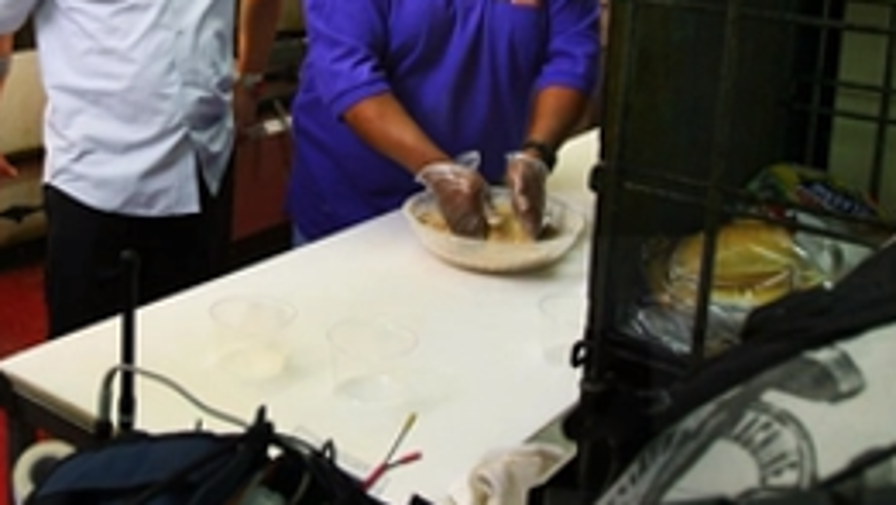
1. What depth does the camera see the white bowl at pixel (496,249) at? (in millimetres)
2875 mm
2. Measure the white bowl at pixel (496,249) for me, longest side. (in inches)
12.4 in
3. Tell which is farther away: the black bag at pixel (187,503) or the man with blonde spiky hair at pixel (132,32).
The man with blonde spiky hair
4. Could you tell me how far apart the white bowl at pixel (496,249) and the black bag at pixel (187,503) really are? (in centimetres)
138.7 cm
